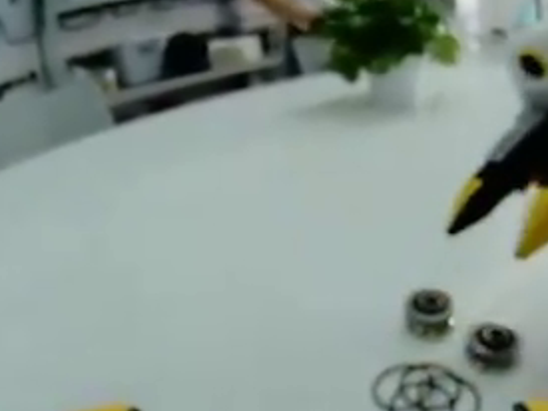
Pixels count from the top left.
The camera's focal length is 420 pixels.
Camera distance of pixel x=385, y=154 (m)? approximately 0.686 m
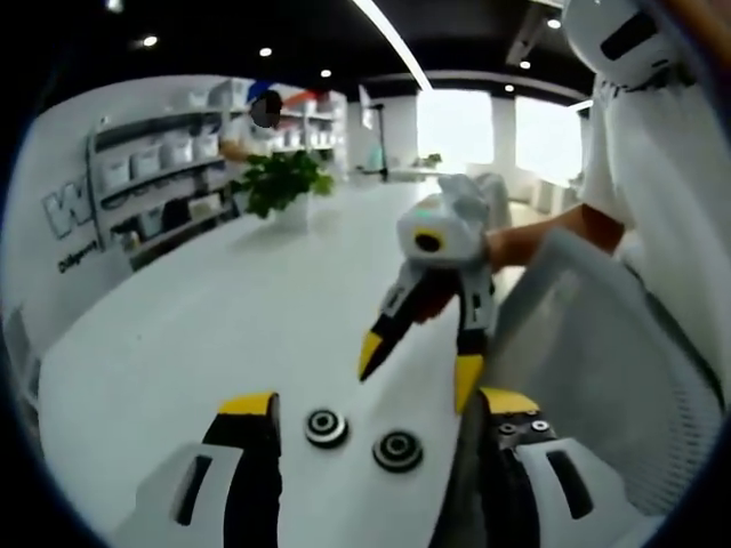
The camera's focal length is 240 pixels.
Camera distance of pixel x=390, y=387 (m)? approximately 0.258 m
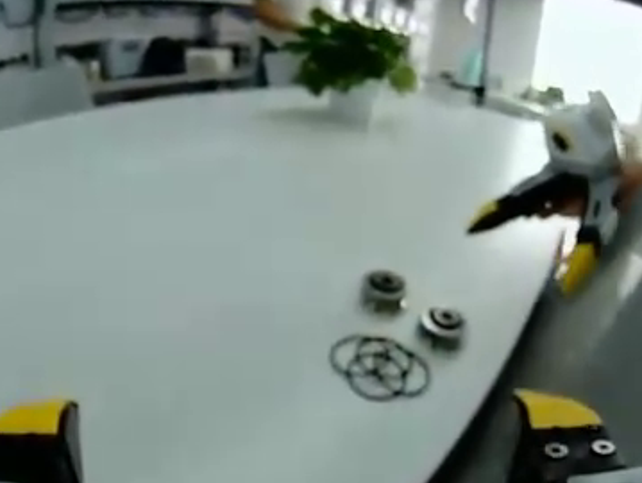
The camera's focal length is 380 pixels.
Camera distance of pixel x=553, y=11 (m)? approximately 3.740 m
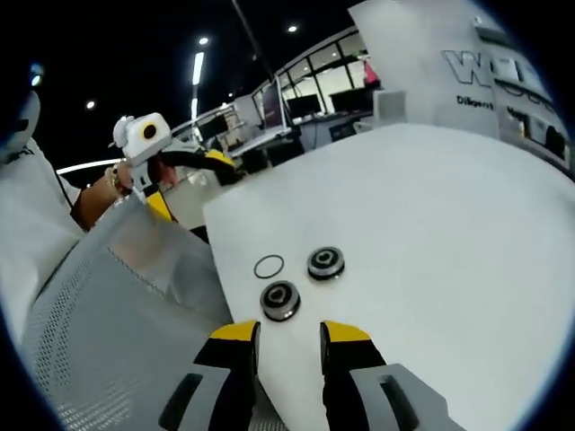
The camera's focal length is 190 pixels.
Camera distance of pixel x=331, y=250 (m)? approximately 0.216 m
